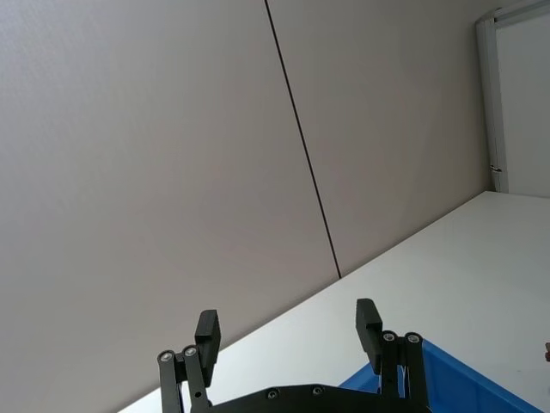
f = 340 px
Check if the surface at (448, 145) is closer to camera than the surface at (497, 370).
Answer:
no
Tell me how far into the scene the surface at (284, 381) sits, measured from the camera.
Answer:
42.1 cm
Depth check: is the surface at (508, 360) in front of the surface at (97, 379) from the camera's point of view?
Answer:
yes
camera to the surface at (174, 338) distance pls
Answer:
46.4 cm
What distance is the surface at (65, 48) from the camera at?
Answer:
37.1 cm
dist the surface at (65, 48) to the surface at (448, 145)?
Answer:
65.2 cm
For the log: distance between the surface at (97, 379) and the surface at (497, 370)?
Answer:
46.3 cm
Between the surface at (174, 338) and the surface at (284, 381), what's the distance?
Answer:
16.1 cm
